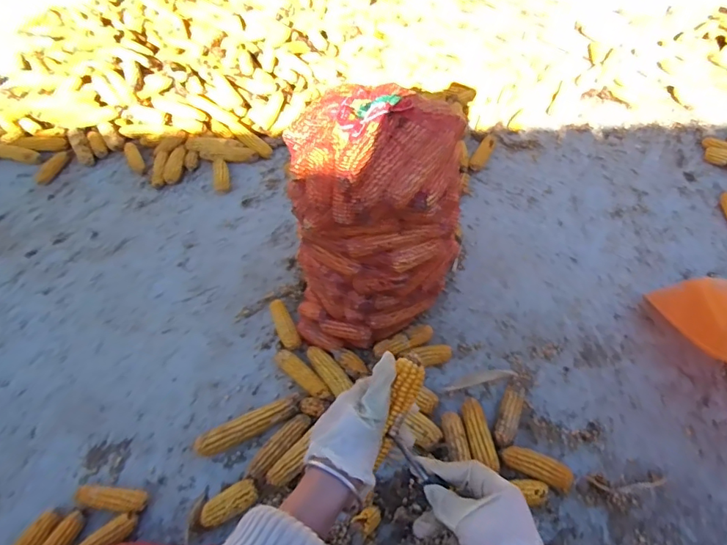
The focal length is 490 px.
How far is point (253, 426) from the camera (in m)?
0.949
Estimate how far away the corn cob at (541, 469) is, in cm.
91.0
